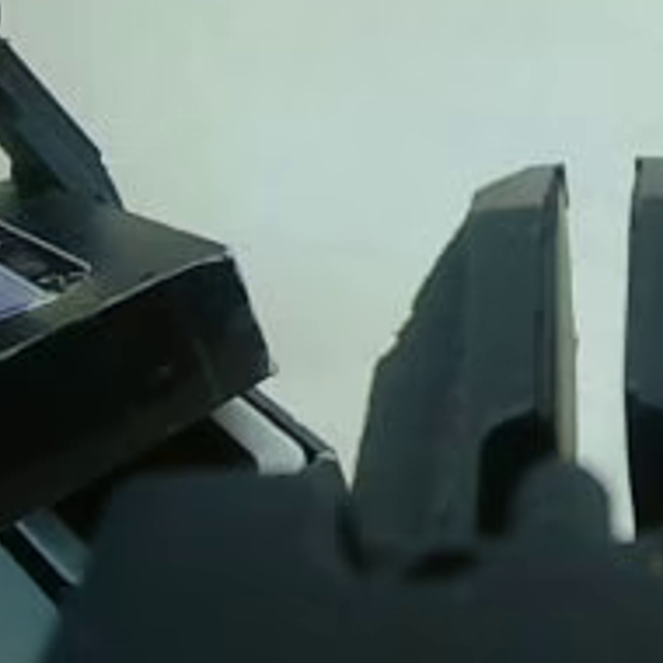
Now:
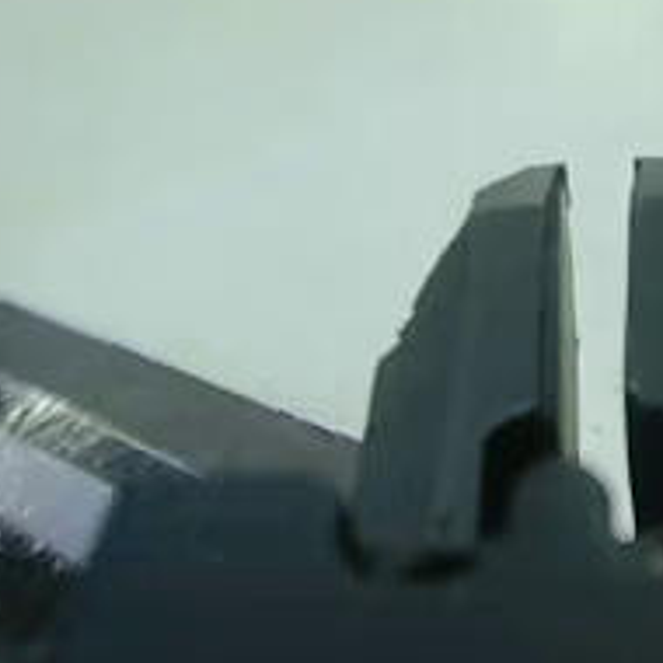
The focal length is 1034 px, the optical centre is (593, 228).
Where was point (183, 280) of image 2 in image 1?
[217, 195]
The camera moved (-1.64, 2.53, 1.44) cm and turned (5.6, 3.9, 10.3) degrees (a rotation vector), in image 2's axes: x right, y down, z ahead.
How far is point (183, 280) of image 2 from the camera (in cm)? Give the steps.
Match in image 1: (217, 195)
Lens distortion: small
Without the rotation = (217, 195) rotated by (-5.6, -3.9, -10.3) degrees = (143, 373)
Disparity in y = 373 − 280 = 93 px
Pixels from centre = 373 − 228 = 145 px
Depth = (focal length × move down − pixels from centre × move ahead) ÷ disparity = (1034 × 2.53 − 145 × 1.44) ÷ 93 = (2616.02 − 208.8) ÷ 93 = 2407.22 ÷ 93 = 25.9 cm
